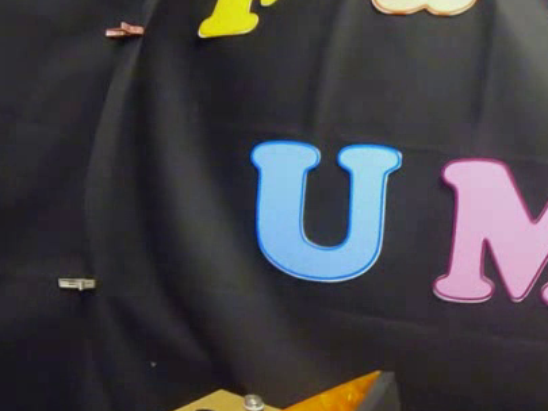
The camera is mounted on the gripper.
Depth reading at point (160, 41)?
46.3 in
How far away does point (406, 354) sit from the point where this was shot?
31.4 in
What depth would a depth sensor at the camera report for point (516, 216)?
27.6 in
From the camera's viewpoint, is point (471, 298) closer in than point (209, 292)? Yes or no?
Yes
What's the depth to point (314, 35)?
36.9 in
How far off is point (456, 12) from whoever took this picture?
31.0 in
